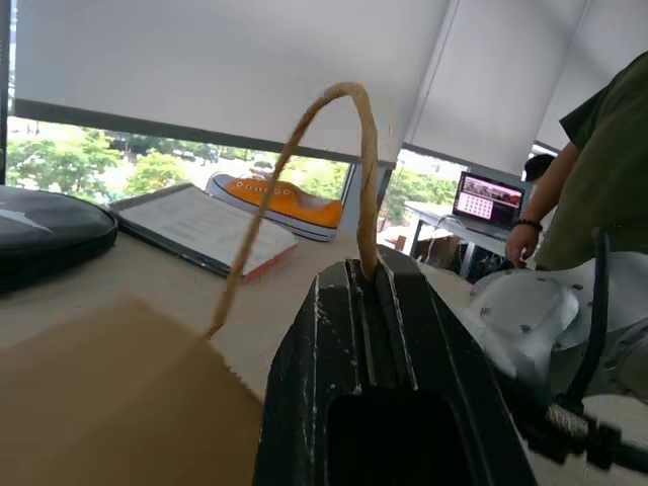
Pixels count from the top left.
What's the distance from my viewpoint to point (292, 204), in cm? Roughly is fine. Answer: ~73 cm
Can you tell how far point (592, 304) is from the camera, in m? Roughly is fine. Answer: ~0.21 m
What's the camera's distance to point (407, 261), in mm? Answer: ~80 mm
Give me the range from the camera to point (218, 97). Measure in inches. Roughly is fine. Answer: ~34 in
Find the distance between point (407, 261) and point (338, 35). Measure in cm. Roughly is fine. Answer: ~111 cm
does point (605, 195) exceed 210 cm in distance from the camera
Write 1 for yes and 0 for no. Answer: 0
